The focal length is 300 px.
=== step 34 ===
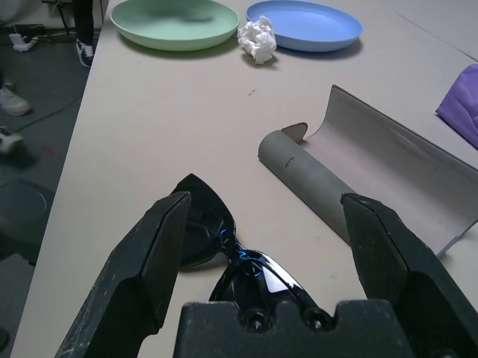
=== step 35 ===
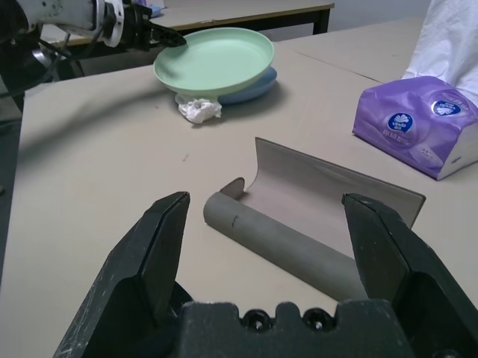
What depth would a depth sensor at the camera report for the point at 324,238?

24.8 cm.

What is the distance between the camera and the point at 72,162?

35.3 cm.

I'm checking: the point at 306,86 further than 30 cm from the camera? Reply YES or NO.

YES.

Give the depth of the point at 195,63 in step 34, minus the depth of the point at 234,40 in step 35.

-13.3 cm.

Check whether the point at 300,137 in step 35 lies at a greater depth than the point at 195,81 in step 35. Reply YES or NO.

NO.

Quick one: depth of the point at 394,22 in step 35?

97.3 cm.

